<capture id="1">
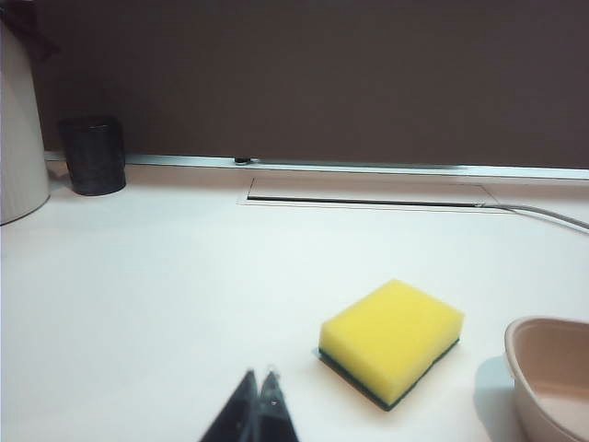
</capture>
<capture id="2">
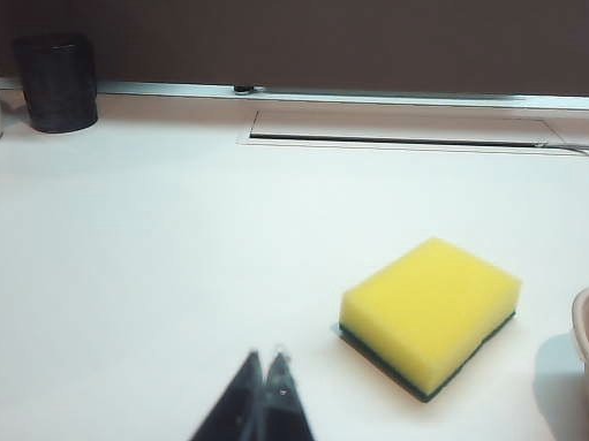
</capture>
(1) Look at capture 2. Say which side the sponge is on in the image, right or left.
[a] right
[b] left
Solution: [a] right
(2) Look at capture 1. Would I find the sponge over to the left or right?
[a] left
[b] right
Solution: [b] right
